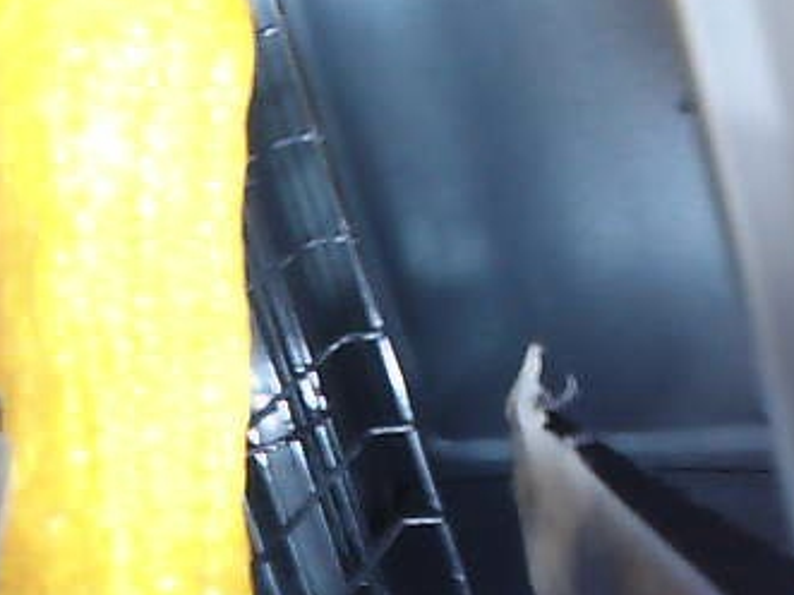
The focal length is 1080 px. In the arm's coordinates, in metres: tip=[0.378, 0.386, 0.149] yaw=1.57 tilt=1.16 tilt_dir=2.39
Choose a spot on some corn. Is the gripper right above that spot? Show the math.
Corn: pixel (109, 341)
Going straight down, the gripper lands at: (267, 426)
Gap right in the image ≈ -0.006 m
Gap up in the image ≈ 0.012 m
Image right, in the arm's axes = (cos(yaw), sin(yaw)) = (cos(1.57), sin(1.57)) = (0.001, 1.000)
Image up, in the arm's axes = (-sin(yaw), cos(yaw)) = (-1.000, 0.001)
Move = gap right × image right + gap up × image up = -0.006 × (0.001, 1.000) + 0.012 × (-1.000, 0.001) = (-0.012, -0.006) m
Target = tip + move = (0.378, 0.386) + (-0.012, -0.006) = (0.366, 0.380) m
Length of the move = √((-0.012)² + (-0.006)²) = 0.013 m
Lined up (within 0.02 m)? 0.013 < 0.02, so yes
